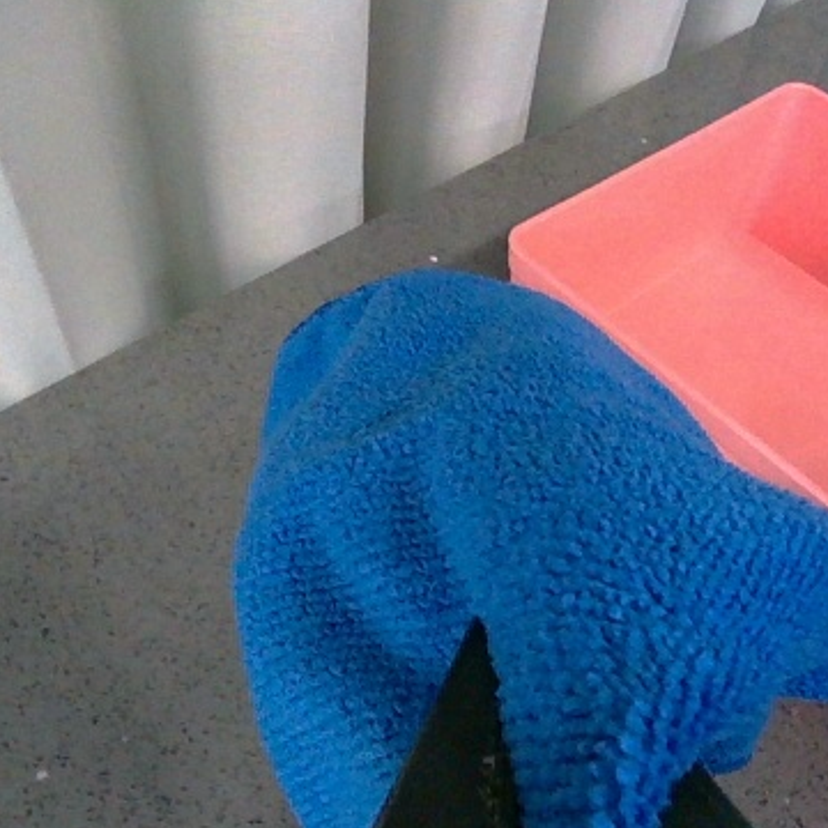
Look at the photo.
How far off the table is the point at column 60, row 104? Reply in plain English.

It's 14.2 centimetres up.

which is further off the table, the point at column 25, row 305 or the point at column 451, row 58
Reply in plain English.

It's the point at column 451, row 58.

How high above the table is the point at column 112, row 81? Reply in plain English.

It's 13.4 centimetres up.

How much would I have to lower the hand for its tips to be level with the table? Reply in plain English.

The drop is 27.9 centimetres.

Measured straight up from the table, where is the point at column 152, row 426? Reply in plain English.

It's 0.0 centimetres up.

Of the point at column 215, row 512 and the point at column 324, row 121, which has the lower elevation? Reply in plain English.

The point at column 215, row 512 is lower.

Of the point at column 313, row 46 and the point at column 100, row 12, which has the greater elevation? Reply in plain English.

It's the point at column 100, row 12.

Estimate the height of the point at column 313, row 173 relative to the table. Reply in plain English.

It's 5.7 centimetres up.

